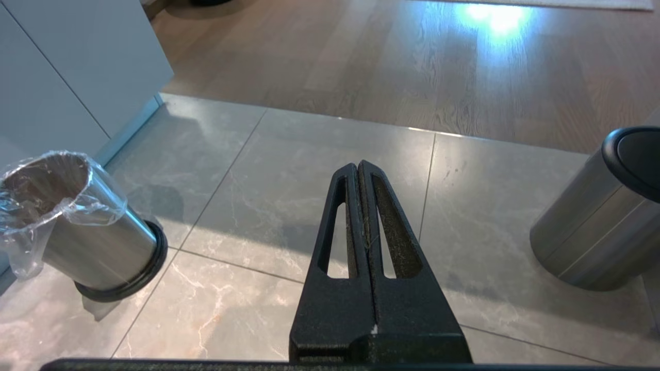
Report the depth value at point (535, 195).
0.887 m

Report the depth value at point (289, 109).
1.174 m

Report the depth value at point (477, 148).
1.008 m

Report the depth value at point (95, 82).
0.896 m

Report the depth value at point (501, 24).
1.461 m

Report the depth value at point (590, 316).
0.692 m

